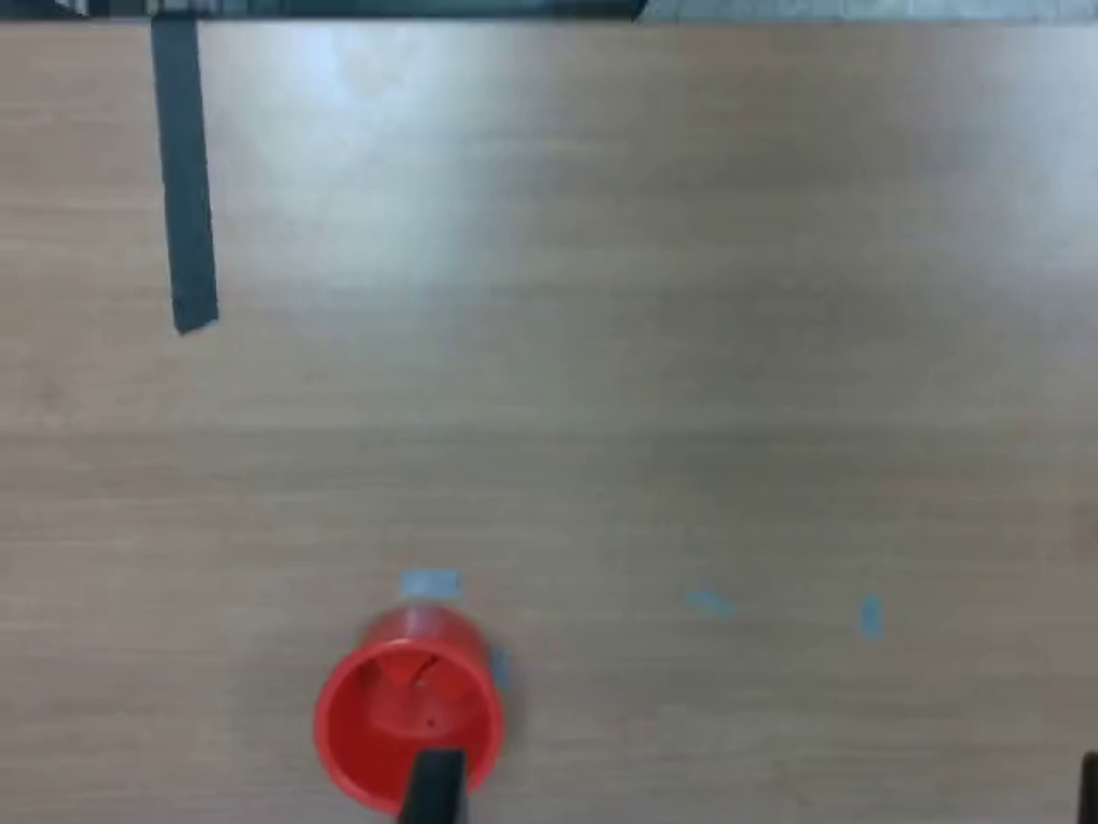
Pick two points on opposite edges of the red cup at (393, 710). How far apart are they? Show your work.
Actual size ≈ 9.4 cm
Edges: (314, 734), (493, 680)
Size in pixels = √((493 − 314)² + (734 − 680)²) = 187 px
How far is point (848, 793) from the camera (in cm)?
62.7
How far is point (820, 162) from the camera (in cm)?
56.3
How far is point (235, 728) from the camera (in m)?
0.609
